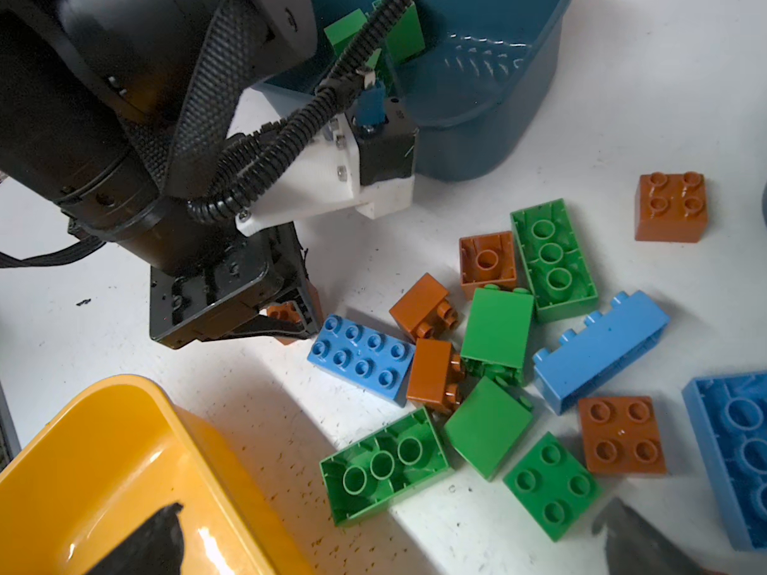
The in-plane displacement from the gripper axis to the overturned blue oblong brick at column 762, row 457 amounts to 6 in to the right and 2 in down.
